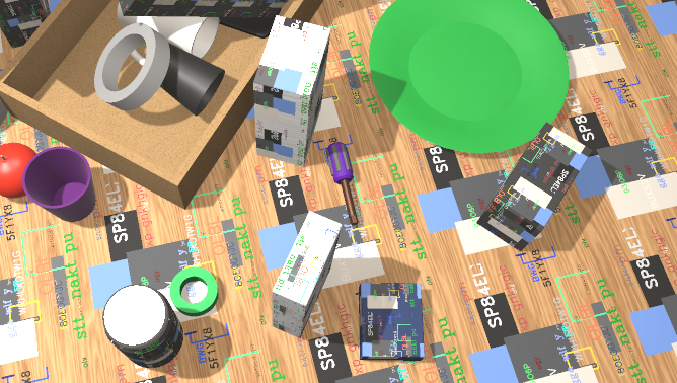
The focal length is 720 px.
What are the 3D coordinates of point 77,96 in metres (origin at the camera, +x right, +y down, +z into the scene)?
(-0.337, -0.122, 0.924)

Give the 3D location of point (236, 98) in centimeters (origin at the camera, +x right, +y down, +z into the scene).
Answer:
(-12.2, -11.1, 86.1)

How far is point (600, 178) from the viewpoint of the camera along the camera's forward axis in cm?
94.5

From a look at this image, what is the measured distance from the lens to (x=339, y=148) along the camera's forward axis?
2.958ft

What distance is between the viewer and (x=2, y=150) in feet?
2.71

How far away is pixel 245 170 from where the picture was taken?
0.91m

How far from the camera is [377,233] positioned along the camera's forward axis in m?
0.89

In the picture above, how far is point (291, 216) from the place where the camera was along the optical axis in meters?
0.89

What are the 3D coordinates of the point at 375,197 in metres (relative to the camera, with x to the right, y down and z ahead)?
(0.046, 0.007, 0.909)

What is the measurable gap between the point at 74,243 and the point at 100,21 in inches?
12.38

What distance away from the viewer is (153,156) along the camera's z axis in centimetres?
90.1

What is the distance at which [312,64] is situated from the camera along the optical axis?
767 mm

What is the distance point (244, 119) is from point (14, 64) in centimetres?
28.4

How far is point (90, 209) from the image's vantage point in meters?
0.86

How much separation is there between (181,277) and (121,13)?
1.158 ft

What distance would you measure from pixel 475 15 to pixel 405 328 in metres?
0.46
